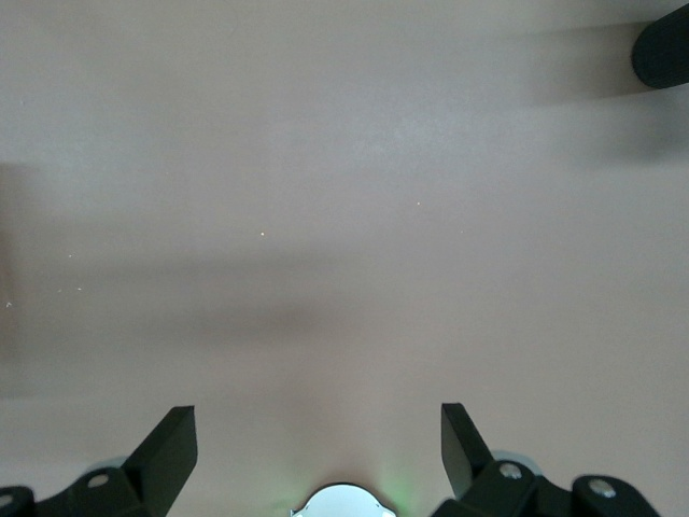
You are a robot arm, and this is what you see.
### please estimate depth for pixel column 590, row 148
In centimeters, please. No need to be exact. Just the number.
63

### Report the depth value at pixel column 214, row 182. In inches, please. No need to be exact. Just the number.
25

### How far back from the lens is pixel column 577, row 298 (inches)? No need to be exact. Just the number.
27

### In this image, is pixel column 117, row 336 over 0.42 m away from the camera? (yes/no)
yes

